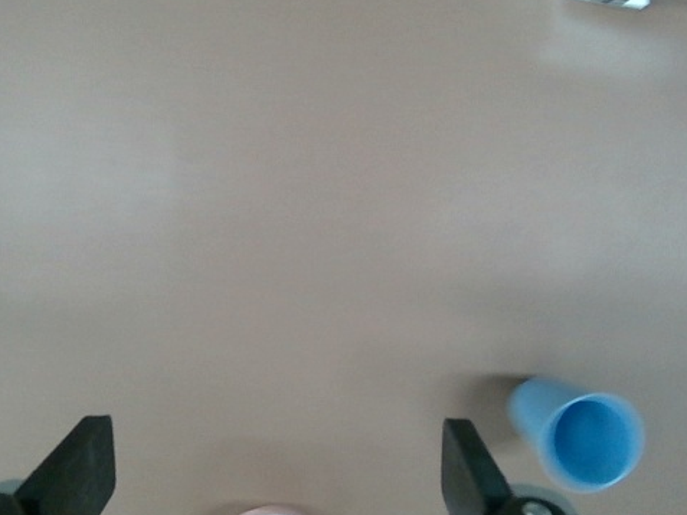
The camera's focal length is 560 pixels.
Prompt: Find the depth of point x=127, y=108.
1: 0.868 m
2: 0.540 m
3: 1.395 m
4: 0.336 m
Response: 2: 0.540 m

Prompt: What distance separates point x=313, y=94 from the camera?
1: 0.310 m
2: 0.556 m
Response: 2: 0.556 m

Prompt: If I'm looking through this camera, how far away is point x=284, y=115?
1: 1.117 m
2: 0.275 m
3: 0.555 m
Response: 3: 0.555 m

Prompt: Could you estimate how far point x=654, y=281 is from the camera?
1: 0.599 m
2: 0.975 m
Response: 1: 0.599 m

Prompt: depth of point x=327, y=439
1: 0.365 m
2: 0.574 m
Response: 2: 0.574 m

